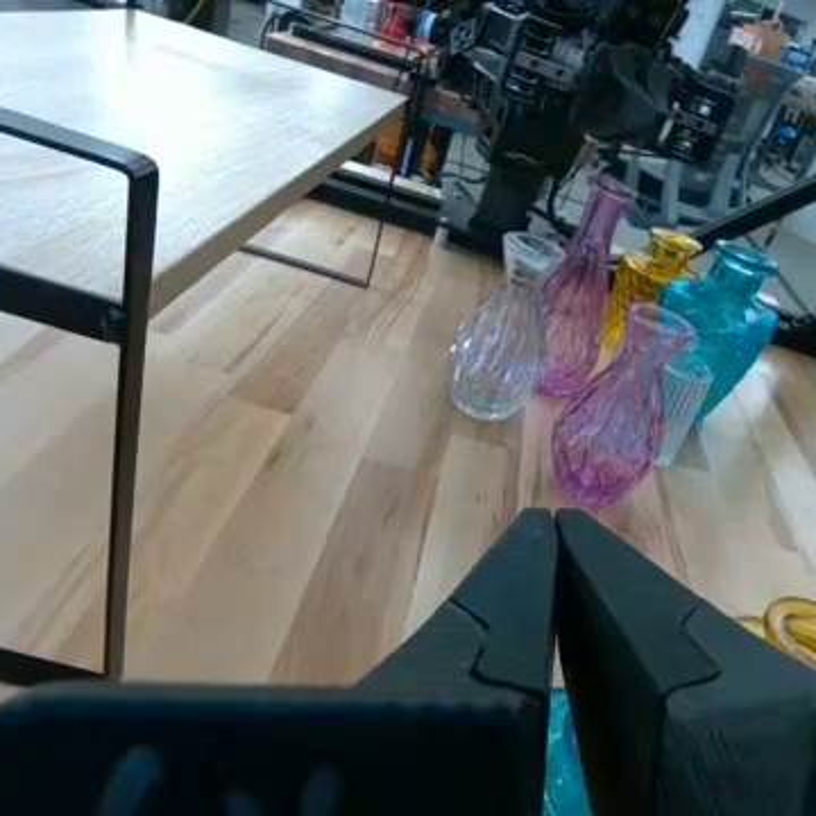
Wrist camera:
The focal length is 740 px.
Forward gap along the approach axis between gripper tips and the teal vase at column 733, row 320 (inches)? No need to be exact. 16
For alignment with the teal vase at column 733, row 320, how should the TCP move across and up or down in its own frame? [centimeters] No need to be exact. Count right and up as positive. [15, -6]
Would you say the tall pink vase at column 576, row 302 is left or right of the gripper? right
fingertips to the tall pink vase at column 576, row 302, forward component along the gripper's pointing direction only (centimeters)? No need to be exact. 40
